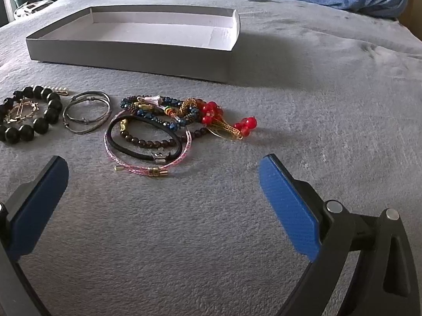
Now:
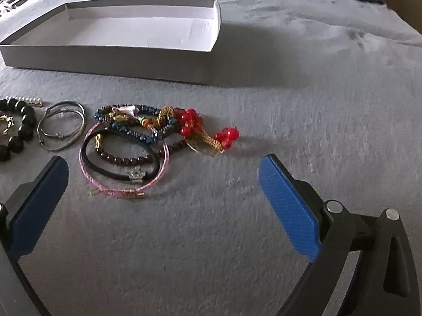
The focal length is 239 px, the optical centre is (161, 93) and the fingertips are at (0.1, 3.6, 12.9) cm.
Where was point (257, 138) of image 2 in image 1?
[273, 130]
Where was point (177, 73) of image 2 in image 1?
[199, 73]
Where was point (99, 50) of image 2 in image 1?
[125, 47]
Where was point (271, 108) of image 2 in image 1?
[286, 105]
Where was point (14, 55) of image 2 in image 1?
[41, 49]
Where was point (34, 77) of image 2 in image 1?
[60, 70]
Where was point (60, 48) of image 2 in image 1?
[87, 43]
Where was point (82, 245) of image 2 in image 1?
[104, 218]
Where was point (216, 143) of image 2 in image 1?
[236, 131]
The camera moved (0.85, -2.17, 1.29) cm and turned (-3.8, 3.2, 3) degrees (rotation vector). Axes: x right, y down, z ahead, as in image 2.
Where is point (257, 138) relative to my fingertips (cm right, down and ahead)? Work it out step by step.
Match in image 1: (273, 130)
Lens distortion: significant, but it mostly cancels in the depth
With the camera's turn undone = (273, 130) rotated by (3.8, -3.2, -3) degrees = (258, 108)
Shift in y = 108 - 138 = -30 px
Pixels from centre = 108 - 93 = 15 px
Depth = (focal length * move down - pixels from centre * move ahead) / shift = (239 * (-2.17) - 15 * 1.29) / (-30) = (-518.63 - 19.35) / (-30) = -537.98 / (-30) = 17.9 cm
Right of the camera ≈ 7.7 cm
Down from the camera ≈ 3.7 cm
Offset = (right, down, depth) - fingertips = (7.7, 3.7, 17.9) - (0.1, 3.6, 12.9) = (7.6, 0.1, 5.0) cm
Between the fingers? no
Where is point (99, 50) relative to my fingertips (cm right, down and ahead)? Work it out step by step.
Match in image 1: (125, 47)
Lens distortion: small
With the camera's turn undone = (125, 47) rotated by (3.8, -3.2, -3) degrees = (108, 32)
Shift in y = 32 - 50 = -18 px
Pixels from centre = 32 - 93 = -61 px
Depth = (focal length * move down - pixels from centre * move ahead) / shift = (239 * (-2.17) - (-61) * 1.29) / (-18) = (-518.63 - (-78.69)) / (-18) = -439.94 / (-18) = 24.4 cm
Right of the camera ≈ -6.5 cm
Down from the camera ≈ -4.6 cm
Offset = (right, down, depth) - fingertips = (-6.5, -4.6, 24.4) - (0.1, 3.6, 12.9) = (-6.6, -8.2, 11.5) cm
Between the fingers? no
